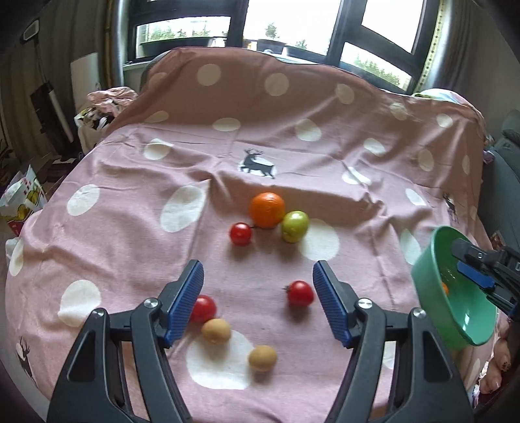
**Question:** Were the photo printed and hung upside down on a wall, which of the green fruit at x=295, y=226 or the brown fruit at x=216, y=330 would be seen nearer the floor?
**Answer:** the green fruit

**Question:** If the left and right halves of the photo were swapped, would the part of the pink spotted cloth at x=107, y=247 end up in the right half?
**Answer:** yes

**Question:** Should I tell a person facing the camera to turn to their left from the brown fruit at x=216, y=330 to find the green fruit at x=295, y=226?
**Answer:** yes

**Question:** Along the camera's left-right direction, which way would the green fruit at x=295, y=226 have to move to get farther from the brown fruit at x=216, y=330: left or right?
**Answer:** right

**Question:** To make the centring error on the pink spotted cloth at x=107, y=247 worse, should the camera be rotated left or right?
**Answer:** right

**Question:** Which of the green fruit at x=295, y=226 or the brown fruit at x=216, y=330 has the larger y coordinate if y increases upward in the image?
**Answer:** the green fruit

